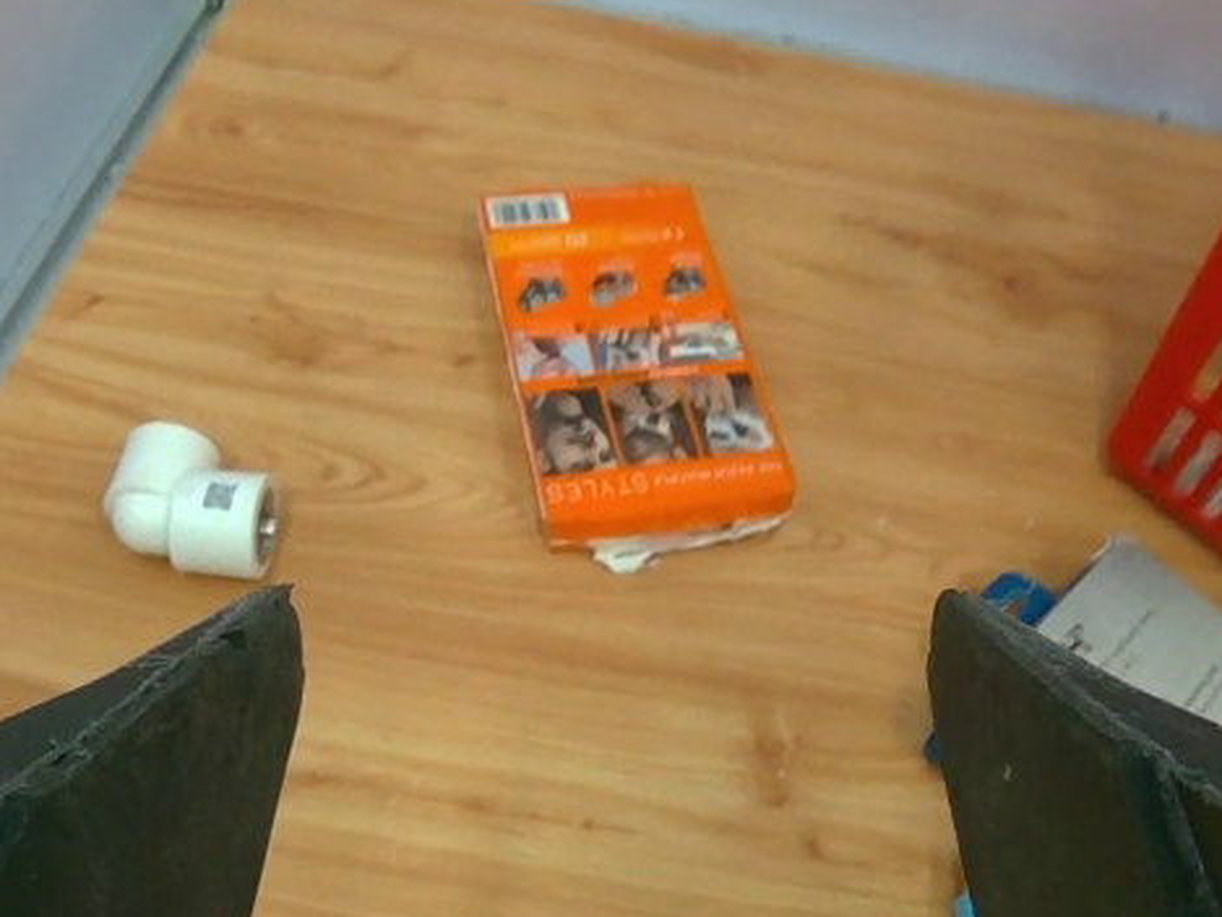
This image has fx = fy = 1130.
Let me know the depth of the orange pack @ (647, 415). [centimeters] 44.4 centimeters or so.
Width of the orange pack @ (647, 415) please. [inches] I'd say 3.9 inches.
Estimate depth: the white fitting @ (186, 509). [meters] Depth: 0.384 meters.
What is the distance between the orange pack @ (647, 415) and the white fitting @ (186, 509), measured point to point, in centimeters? My estimate is 17.3 centimeters.
